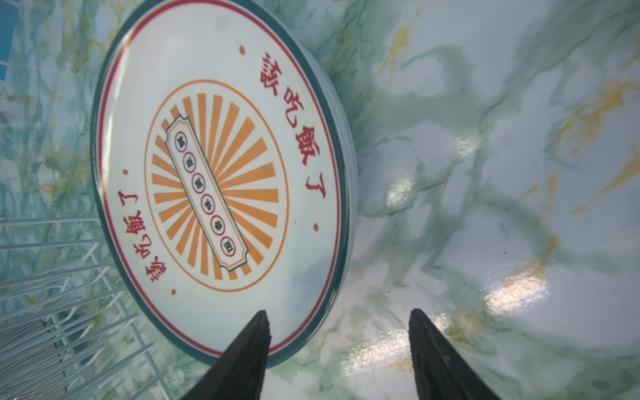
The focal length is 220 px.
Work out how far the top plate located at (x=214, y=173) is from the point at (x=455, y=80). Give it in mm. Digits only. 130
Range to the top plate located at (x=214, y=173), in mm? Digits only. 125
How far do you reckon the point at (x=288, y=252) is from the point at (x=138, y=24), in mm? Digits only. 135
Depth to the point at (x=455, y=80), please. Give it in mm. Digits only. 101
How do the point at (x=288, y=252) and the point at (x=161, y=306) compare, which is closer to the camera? point at (x=288, y=252)
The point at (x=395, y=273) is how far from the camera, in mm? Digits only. 124
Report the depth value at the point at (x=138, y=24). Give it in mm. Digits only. 115
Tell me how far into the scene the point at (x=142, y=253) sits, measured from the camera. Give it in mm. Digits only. 150
